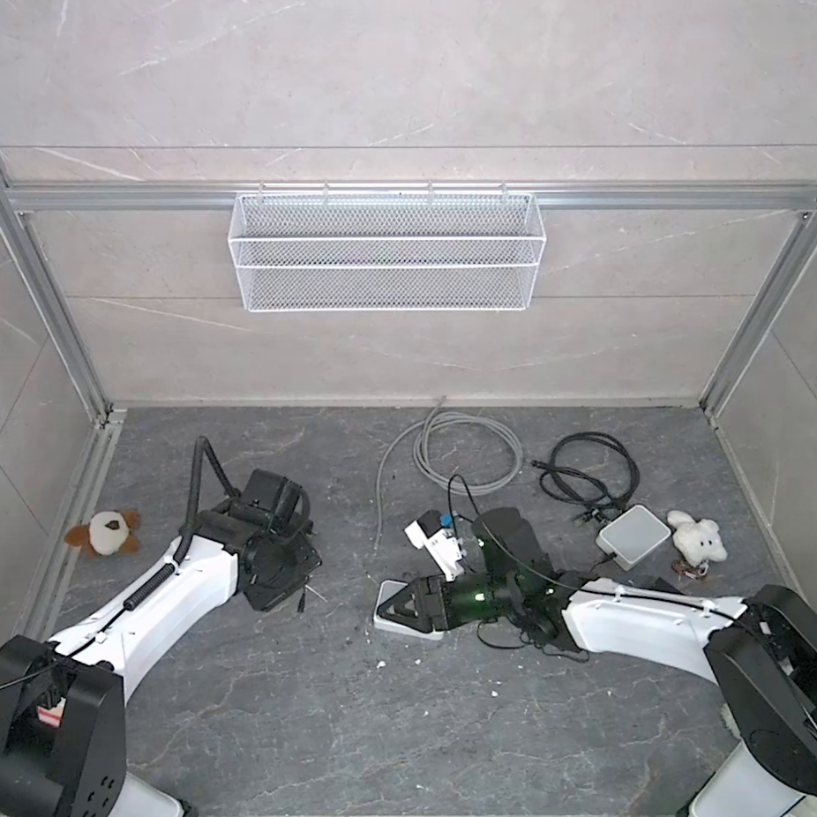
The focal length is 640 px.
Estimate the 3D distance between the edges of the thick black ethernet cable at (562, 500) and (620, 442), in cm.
17.5
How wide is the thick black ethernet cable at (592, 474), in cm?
17.0
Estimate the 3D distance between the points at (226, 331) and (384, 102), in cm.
47.3
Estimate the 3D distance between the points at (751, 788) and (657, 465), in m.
0.679
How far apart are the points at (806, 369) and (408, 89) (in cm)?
76.0
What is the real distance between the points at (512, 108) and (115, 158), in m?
0.555
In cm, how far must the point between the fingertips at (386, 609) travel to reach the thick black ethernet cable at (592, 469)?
49.8
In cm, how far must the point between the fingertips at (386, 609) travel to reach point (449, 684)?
15.1
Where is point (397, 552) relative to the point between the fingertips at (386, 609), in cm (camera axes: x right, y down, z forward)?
2.1, -4.8, 18.2
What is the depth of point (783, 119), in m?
0.883
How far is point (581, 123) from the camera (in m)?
0.878
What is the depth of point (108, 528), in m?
1.020
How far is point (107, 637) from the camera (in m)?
0.480
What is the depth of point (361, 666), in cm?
90.7
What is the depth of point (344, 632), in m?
0.939
